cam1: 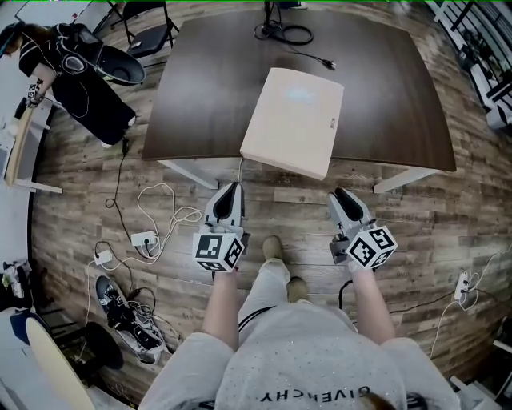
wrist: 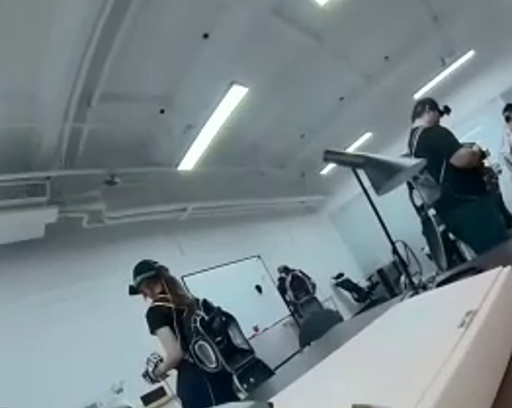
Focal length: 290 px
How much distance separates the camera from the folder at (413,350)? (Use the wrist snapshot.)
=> around 23 cm
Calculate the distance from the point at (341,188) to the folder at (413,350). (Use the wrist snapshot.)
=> around 635 cm
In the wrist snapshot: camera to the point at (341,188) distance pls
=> around 633 cm
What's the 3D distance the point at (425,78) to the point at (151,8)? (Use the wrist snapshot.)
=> around 474 cm
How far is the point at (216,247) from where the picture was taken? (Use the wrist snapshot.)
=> around 467 cm
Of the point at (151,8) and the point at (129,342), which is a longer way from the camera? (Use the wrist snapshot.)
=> the point at (129,342)
